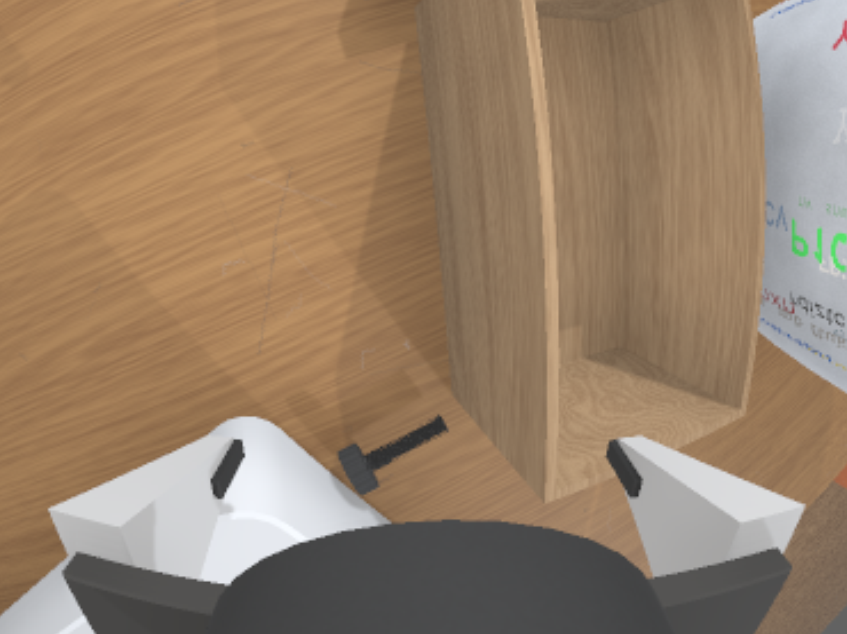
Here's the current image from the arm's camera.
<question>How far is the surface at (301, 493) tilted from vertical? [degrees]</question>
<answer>0</answer>
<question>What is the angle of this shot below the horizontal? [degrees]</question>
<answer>66</answer>
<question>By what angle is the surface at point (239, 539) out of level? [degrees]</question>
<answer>0</answer>
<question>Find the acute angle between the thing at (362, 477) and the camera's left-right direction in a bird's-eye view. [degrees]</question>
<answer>25</answer>
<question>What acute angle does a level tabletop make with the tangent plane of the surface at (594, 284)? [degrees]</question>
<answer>0</answer>
